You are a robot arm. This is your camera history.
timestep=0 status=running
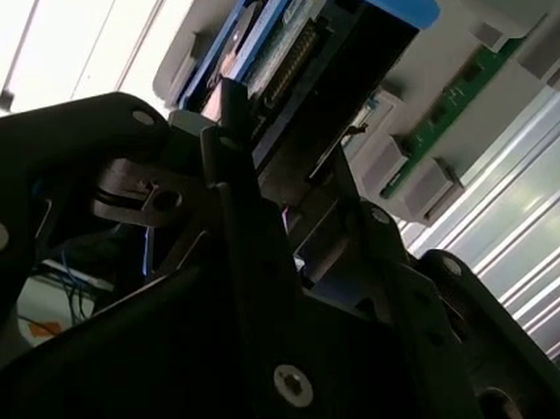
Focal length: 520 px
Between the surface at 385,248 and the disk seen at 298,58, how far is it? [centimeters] Around 5.3 cm.
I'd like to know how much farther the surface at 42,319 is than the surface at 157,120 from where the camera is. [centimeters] 124.5 cm behind.
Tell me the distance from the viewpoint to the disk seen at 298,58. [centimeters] That's 13.3 cm.
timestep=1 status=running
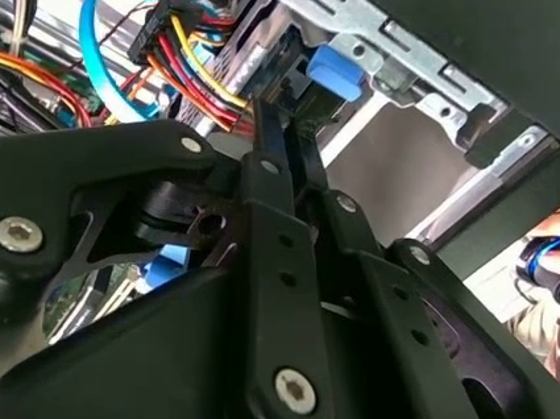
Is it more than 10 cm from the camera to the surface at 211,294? No.
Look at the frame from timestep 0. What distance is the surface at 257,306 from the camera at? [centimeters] I'd estimate 7.7 cm.
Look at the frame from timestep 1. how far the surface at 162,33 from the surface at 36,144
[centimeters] Close to 7.8 cm.
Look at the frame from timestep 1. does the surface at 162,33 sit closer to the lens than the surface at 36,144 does No.
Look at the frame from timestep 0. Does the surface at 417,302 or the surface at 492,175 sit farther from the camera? I'd go with the surface at 492,175.
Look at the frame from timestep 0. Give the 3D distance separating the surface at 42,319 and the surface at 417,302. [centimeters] About 144.6 cm.
